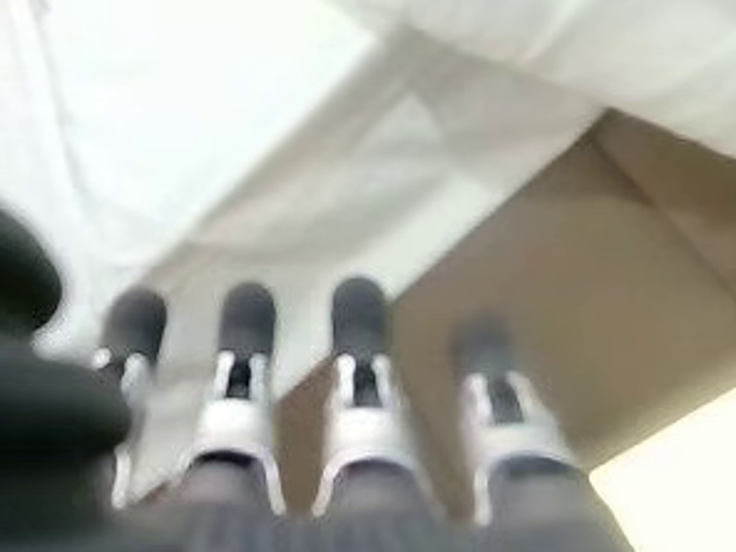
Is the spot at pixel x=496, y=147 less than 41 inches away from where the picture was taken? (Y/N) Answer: Y
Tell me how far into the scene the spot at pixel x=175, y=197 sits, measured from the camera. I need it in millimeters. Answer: 512 millimeters
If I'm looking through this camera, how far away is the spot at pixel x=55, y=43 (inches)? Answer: 28.1 inches
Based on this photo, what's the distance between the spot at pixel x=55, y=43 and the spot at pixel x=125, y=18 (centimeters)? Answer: 12.5 centimeters
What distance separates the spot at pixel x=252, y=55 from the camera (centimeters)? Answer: 49.8 centimeters
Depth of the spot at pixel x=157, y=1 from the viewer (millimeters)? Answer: 607 millimeters
